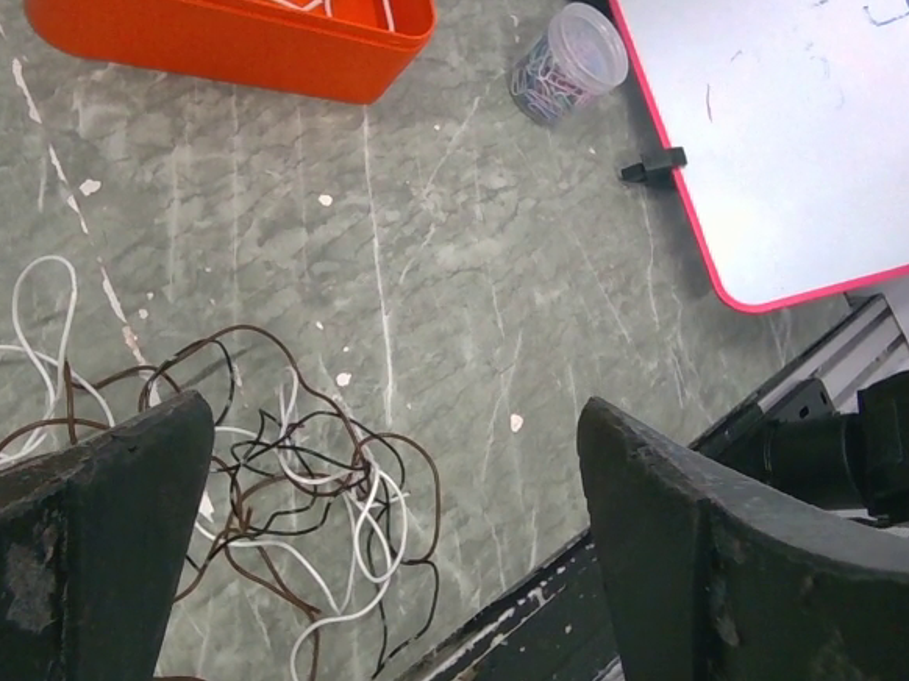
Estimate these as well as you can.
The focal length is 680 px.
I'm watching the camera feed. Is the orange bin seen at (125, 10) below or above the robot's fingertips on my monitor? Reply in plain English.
The orange bin seen at (125, 10) appears above the robot's fingertips in the photo.
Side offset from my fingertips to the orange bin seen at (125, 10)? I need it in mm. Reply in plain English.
119 mm left or so.
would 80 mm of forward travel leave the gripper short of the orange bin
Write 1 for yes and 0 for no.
1
